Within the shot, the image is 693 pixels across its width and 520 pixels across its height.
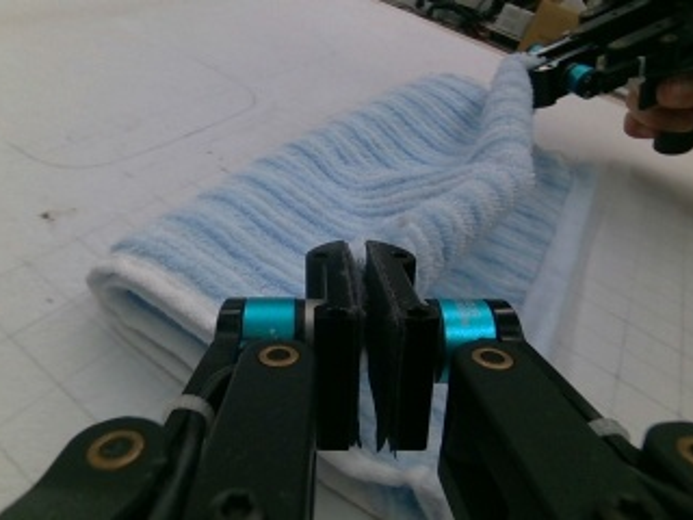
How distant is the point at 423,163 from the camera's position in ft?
0.834

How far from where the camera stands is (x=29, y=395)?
4.82 inches

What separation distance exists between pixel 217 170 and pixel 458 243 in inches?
4.67

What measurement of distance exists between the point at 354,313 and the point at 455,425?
0.023 m

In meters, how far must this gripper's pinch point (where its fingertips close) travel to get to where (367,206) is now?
0.113

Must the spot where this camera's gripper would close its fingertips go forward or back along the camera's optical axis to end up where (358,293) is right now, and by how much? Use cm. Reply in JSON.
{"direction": "back", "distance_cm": 2.7}

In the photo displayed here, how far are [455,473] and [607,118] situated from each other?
0.464 m

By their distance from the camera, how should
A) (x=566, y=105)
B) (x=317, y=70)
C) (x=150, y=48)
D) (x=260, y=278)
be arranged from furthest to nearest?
(x=566, y=105), (x=317, y=70), (x=150, y=48), (x=260, y=278)

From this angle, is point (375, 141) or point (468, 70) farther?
point (468, 70)

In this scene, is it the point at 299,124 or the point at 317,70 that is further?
the point at 317,70

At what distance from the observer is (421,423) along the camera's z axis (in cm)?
7.9

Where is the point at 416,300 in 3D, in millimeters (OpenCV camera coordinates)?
(12, 7, 81)

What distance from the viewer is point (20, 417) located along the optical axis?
0.386ft

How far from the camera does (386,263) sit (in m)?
0.093

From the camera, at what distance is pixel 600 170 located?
353 mm

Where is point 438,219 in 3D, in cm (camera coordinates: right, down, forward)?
(3.4, -1.5, 18.0)

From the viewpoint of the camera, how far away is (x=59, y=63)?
260 mm

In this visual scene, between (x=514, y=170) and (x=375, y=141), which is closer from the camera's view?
(x=514, y=170)

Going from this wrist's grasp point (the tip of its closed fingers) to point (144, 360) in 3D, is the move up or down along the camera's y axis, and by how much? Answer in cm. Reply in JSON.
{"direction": "down", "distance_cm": 2.3}

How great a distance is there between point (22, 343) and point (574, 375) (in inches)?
7.65

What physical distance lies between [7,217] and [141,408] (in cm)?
9.8

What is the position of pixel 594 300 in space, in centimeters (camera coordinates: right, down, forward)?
(11.6, 1.9, 23.0)

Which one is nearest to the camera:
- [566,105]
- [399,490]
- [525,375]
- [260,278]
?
[525,375]

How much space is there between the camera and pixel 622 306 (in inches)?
9.18

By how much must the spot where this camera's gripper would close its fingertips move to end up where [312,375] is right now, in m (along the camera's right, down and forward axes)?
(-0.005, 0.009, -0.049)

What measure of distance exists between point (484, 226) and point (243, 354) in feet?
0.485

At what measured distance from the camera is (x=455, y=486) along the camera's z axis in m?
0.074
